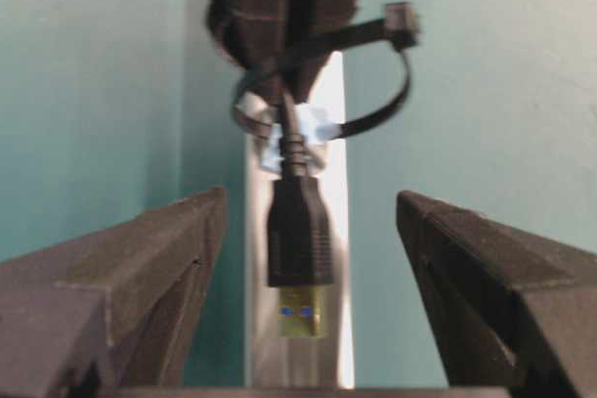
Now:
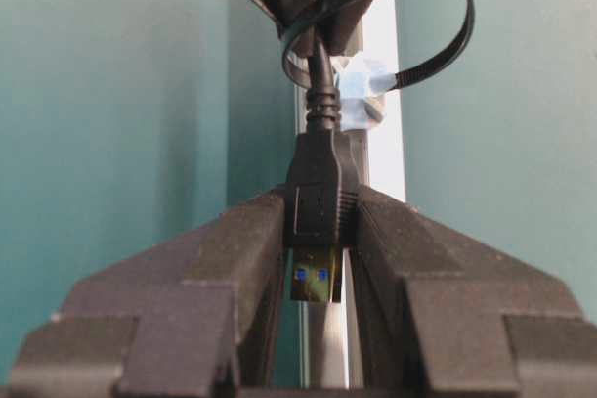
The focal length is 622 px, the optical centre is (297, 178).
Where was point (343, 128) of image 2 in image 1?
hidden
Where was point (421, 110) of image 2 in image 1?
[366, 155]
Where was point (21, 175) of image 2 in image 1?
out of view
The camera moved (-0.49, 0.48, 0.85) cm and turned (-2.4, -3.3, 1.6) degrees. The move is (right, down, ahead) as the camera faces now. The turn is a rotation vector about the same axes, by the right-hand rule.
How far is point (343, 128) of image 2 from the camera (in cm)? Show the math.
Match in image 1: hidden, so can't triangulate
Estimated depth ≈ 17.4 cm
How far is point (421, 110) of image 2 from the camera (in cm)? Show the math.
Match in image 1: (366, 155)
Lens distortion: small
Without the rotation = (366, 155) rotated by (2.4, 3.3, -1.6) degrees = (402, 126)
Parallax in x = 402 − 421 = -19 px
Pixels from centre = 402 − 297 = 105 px
Depth = (focal length × move right − pixels from centre × move ahead) ÷ parallax = (622 × (-0.49) − 105 × 0.85) ÷ (-19) = (-304.78 − 89.25) ÷ (-19) = -394.03 ÷ (-19) = 20.7 cm
